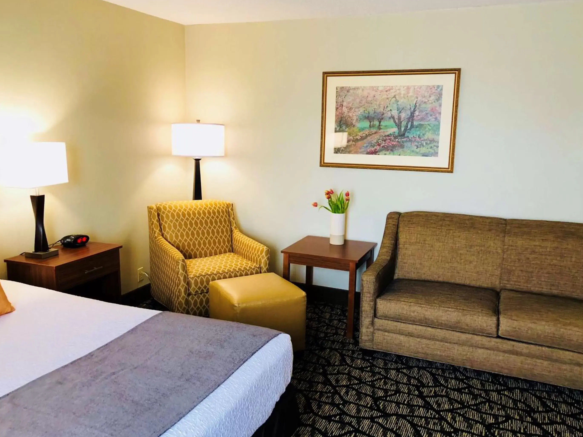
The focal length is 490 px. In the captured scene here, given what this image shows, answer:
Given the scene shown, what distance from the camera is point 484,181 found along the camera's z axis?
12.2 ft

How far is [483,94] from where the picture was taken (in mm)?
3651

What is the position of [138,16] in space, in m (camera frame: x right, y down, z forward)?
(-1.23, -1.62, 3.97)

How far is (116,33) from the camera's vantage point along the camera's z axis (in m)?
3.78

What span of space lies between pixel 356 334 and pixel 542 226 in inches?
59.6

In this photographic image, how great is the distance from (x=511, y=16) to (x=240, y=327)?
2.89 m

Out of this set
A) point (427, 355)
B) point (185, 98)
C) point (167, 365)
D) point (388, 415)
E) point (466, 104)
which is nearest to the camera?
point (167, 365)

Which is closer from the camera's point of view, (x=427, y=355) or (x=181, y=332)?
(x=181, y=332)

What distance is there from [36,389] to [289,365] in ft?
3.43

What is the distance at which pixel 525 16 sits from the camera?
3467mm

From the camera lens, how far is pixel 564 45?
3411 millimetres

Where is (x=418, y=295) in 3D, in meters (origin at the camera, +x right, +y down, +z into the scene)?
(0.82, 0.50, 3.20)

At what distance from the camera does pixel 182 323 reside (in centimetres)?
229

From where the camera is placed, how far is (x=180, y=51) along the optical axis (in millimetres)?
4485

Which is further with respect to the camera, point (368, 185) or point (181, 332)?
point (368, 185)

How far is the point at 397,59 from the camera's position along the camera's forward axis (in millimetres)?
3843

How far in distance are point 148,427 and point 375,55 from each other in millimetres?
3264

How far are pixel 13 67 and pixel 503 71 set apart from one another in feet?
10.8

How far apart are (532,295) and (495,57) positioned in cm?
170

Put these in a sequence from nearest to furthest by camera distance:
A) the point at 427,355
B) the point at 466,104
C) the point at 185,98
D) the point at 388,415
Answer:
the point at 388,415 → the point at 427,355 → the point at 466,104 → the point at 185,98

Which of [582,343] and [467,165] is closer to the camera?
[582,343]

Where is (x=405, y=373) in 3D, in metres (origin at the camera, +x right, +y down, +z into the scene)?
(0.71, 0.96, 3.05)

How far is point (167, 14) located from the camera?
13.2 feet
